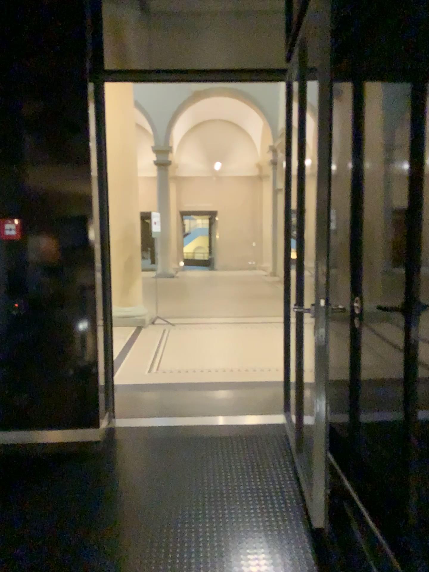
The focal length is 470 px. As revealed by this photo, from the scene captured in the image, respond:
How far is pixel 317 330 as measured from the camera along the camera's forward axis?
214 cm

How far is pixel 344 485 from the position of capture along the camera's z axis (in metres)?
2.26

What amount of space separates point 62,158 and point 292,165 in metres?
1.50

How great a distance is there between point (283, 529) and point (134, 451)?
1.18 meters

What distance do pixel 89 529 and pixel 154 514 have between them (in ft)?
1.08

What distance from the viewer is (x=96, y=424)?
3.29 metres

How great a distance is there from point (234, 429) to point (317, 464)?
4.25ft

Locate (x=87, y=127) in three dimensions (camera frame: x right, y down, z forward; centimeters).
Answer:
(-83, -99, 309)

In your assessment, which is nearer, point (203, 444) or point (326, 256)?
point (326, 256)

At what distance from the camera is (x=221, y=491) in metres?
2.68

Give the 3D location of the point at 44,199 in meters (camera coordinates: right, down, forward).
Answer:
(-1.11, -0.53, 3.12)

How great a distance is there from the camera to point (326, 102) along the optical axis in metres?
2.09

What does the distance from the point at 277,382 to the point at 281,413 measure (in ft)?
3.25

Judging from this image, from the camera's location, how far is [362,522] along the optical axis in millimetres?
2215

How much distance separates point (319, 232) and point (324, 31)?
86cm

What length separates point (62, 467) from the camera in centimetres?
290

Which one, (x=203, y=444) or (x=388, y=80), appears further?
(x=203, y=444)

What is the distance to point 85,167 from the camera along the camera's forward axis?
123 inches

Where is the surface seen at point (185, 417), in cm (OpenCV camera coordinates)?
(-22, 107, 367)

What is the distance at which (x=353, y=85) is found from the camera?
213 centimetres
